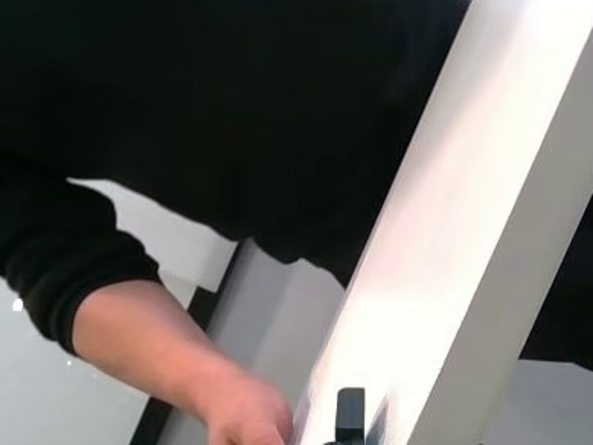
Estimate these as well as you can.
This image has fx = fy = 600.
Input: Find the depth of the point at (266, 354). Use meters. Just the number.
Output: 1.337
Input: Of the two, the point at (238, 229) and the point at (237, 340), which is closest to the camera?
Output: point at (238, 229)
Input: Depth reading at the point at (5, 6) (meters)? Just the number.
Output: 0.522
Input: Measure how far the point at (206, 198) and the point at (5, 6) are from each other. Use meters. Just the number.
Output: 0.233
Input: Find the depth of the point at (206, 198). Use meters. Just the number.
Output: 0.626
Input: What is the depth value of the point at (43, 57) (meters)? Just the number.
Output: 0.539
